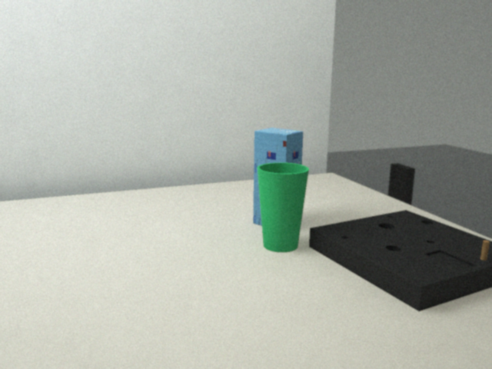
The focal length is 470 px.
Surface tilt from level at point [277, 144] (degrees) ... 90 deg
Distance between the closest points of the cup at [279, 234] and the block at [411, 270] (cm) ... 1.2cm
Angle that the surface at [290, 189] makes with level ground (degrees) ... 85 deg
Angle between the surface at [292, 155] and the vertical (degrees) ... 0 deg
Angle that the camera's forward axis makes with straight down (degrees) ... 75 deg
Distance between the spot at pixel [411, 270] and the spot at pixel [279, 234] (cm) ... 17.7cm
